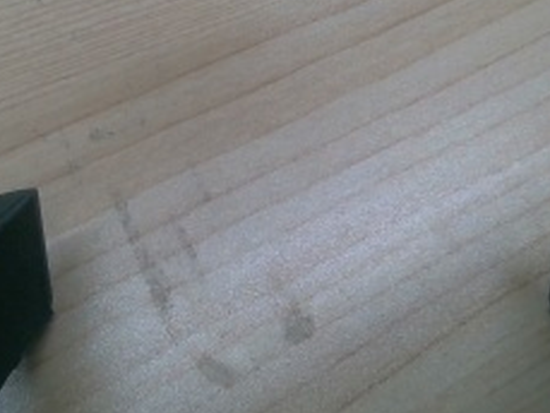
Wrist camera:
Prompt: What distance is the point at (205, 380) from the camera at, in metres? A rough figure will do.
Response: 0.10 metres

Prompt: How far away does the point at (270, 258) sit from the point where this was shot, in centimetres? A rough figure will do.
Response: 11 centimetres

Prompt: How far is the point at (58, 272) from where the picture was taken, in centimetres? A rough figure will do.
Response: 10 centimetres

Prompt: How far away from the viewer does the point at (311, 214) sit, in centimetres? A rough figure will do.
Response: 11 centimetres

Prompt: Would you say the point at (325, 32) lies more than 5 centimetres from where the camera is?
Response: yes

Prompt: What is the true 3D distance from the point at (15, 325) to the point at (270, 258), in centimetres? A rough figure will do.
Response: 5 centimetres

